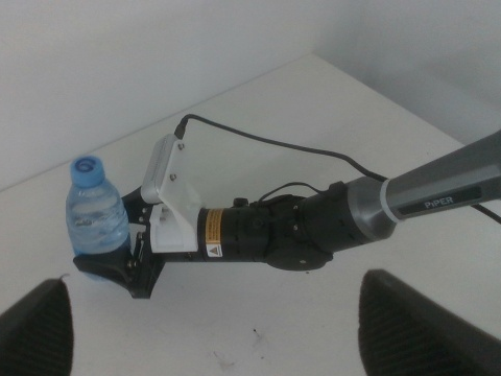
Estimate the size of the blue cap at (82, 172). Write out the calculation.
Physical size ~ 2.9 cm
Edge pixels: (71, 175), (102, 168)
Size in pixels = sqrt((102 - 71)**2 + (175 - 168)**2) = 32 px
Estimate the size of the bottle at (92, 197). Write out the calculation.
Physical size ~ 10.0 cm
Edge pixels: (86, 157), (102, 252)
Size in pixels = sqrt((102 - 86)**2 + (252 - 157)**2) = 96 px
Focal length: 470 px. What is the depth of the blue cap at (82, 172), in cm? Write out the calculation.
Distance from the camera = focal length * physical size / size in pixels = 470 * 2.9 / 32 = 42.6 cm
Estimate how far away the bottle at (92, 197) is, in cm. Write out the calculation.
Distance from the camera = focal length * physical size / size in pixels = 470 * 10.0 / 96 = 49.0 cm
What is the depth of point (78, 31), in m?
0.59
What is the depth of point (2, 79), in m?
0.56
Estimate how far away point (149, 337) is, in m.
0.52
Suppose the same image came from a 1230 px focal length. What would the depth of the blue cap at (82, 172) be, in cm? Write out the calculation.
Distance from the camera = focal length * physical size / size in pixels = 1230 * 2.9 / 32 = 111.5 cm
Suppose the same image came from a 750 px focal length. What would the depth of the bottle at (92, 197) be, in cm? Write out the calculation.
Distance from the camera = focal length * physical size / size in pixels = 750 * 10.0 / 96 = 78.1 cm
